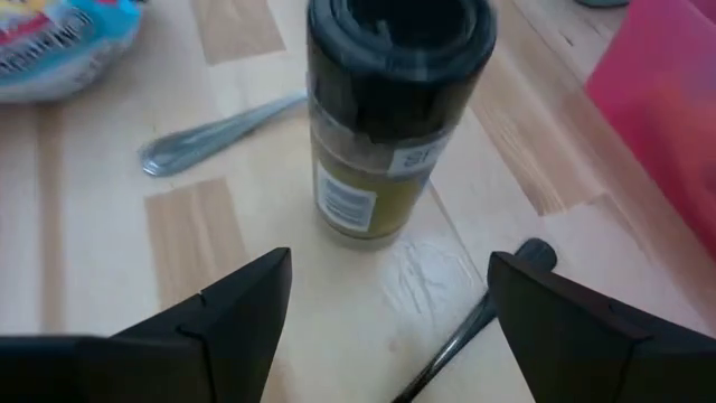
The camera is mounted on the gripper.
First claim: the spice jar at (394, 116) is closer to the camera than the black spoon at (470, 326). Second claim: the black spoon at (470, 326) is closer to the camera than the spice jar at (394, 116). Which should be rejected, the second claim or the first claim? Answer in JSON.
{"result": "the second claim"}
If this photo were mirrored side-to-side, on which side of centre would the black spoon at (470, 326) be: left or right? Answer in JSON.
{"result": "left"}
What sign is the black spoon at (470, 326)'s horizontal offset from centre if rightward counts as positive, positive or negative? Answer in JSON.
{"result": "positive"}
